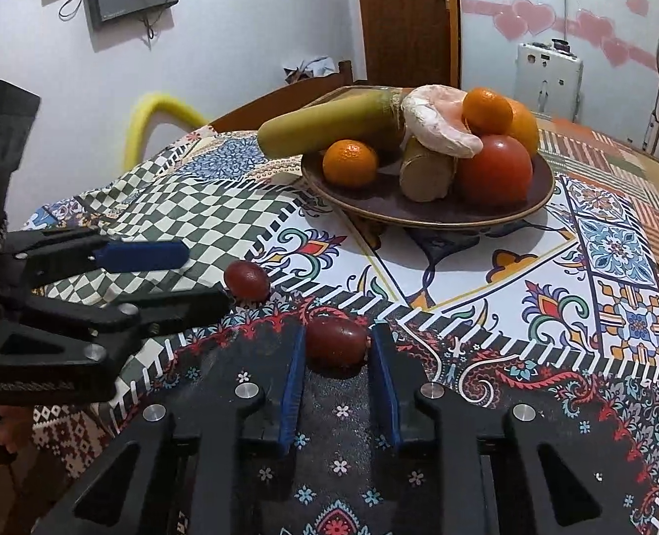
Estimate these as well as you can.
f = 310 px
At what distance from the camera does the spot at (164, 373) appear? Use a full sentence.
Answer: The camera sees the spot at (164, 373) at a depth of 128 mm.
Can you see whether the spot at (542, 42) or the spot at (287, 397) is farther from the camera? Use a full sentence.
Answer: Comparing the spot at (287, 397) and the spot at (542, 42), the more distant object is the spot at (542, 42).
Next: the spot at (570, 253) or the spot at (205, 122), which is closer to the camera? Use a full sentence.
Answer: Measured from the camera, the closer of the spot at (570, 253) and the spot at (205, 122) is the spot at (570, 253).
